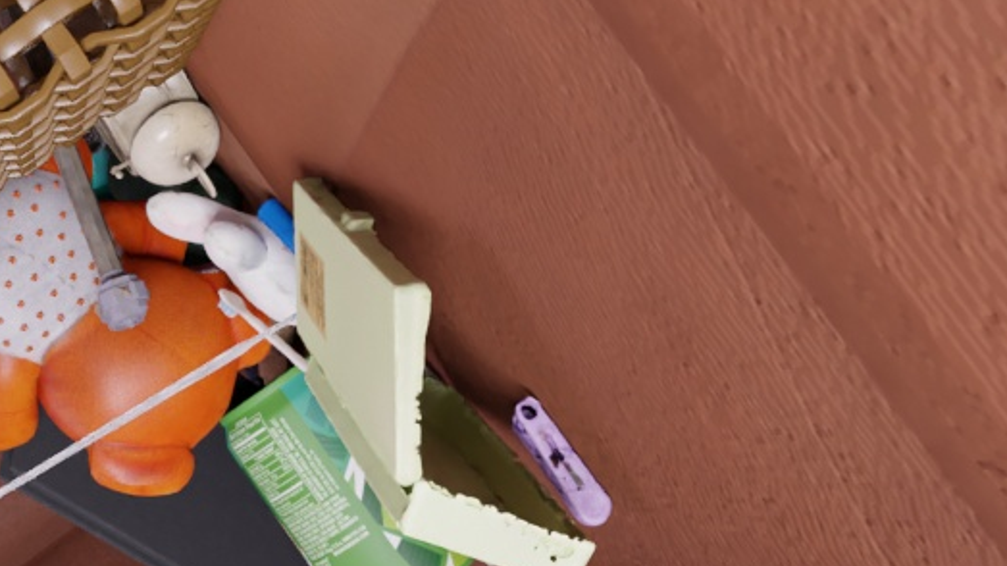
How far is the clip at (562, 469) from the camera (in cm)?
62.2
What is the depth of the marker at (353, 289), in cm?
80.3
